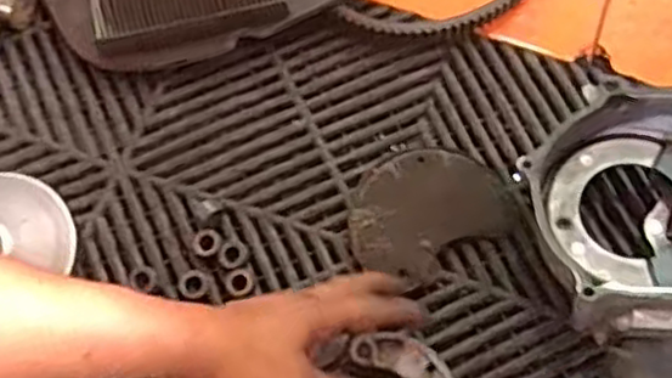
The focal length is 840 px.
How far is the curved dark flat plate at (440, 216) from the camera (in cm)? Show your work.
Edge pixels: (347, 216), (516, 216)
Real span ≈ 12.2 cm
Apparent span = 516 - 347 = 169 px
Depth = focal length × real span / apparent span = 840 × 12.2 / 169 = 60.6 cm
